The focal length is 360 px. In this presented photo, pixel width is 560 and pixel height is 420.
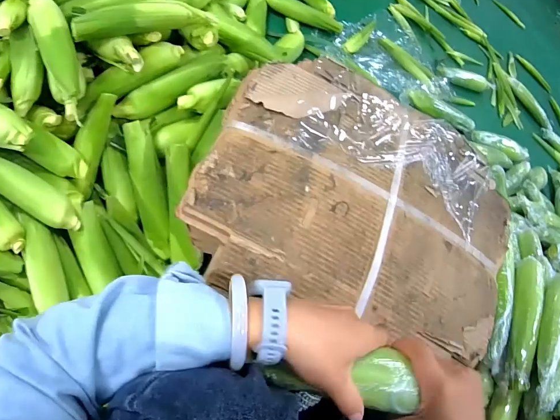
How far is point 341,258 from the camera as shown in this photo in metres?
0.408

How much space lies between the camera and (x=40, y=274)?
1.348ft

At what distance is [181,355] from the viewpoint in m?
0.213

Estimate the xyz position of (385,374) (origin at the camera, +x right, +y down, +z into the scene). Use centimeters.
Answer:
(9.7, 13.0, 26.9)

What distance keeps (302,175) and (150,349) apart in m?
0.284

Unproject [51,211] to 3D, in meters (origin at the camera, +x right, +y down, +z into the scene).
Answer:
(-0.327, -0.006, 0.440)

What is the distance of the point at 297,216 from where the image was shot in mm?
415

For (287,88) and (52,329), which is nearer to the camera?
(52,329)

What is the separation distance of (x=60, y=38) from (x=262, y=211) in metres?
0.391

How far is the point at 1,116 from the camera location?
0.383 meters

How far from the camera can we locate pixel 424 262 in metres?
0.437

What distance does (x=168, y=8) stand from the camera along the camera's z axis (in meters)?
0.498

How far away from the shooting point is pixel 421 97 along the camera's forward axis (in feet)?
2.844

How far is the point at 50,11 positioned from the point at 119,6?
110 mm

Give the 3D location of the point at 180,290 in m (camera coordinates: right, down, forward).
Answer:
(-0.067, 0.055, 0.232)

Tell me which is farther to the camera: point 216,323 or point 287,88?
point 287,88

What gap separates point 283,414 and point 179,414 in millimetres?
51

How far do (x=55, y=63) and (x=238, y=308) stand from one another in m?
0.445

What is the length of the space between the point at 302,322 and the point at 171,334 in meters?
0.089

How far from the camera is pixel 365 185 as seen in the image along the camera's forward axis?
45.0cm
